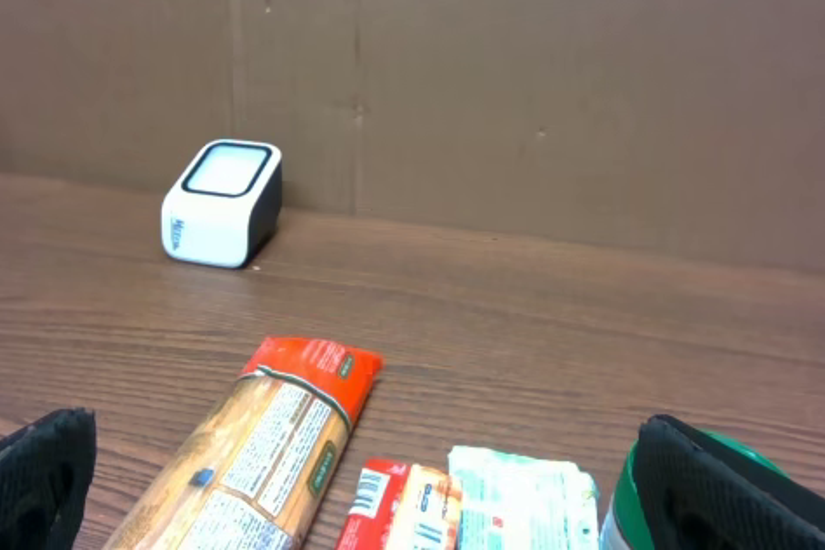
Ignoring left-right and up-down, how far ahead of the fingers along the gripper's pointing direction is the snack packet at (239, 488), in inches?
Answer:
4.6
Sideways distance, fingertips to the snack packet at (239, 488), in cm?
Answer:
left by 6.1
